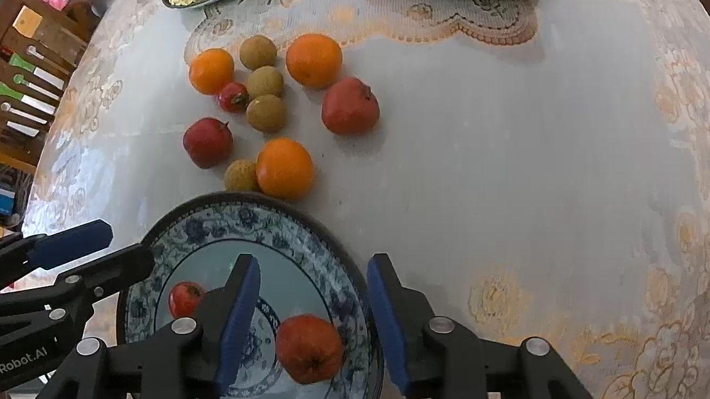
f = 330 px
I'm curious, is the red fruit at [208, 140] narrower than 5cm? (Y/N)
Y
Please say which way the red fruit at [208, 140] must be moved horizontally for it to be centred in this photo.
right
